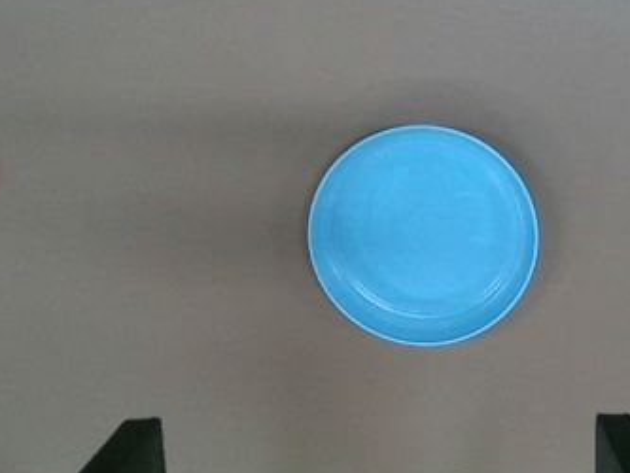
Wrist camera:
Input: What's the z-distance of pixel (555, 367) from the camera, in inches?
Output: 26.1 in or so.
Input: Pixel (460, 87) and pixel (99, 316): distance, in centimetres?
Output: About 40.4 cm, straight-line.
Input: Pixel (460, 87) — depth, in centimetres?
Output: It's 60.5 cm away.
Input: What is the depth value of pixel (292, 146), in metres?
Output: 0.652 m from the camera.
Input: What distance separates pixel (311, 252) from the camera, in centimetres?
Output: It's about 65.0 cm away.
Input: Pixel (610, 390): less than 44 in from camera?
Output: Yep.
